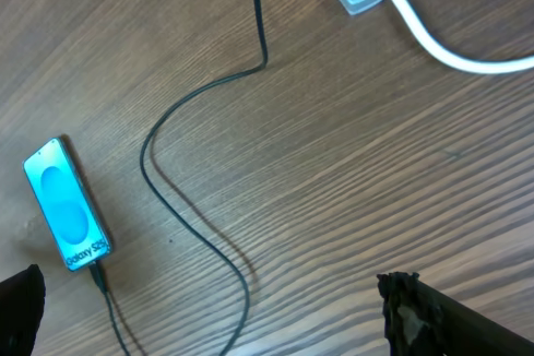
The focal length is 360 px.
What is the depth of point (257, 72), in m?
0.321
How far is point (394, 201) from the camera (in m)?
0.285
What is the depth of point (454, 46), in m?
0.265
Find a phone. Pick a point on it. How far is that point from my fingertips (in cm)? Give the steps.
Where the fingertips would meet: at (214, 288), depth ≈ 9.5 cm
Phone: at (71, 215), depth ≈ 39.7 cm
Forward = object depth − fingertip depth = 39.7 − 9.5 = 30.2 cm
Right of the fingertips ≈ -16.1 cm
Down from the fingertips ≈ 3.0 cm
Total distance = √(forward² + right² + down²) = √(30.2² + (-16.1)² + 3.0²) = 34.4 cm
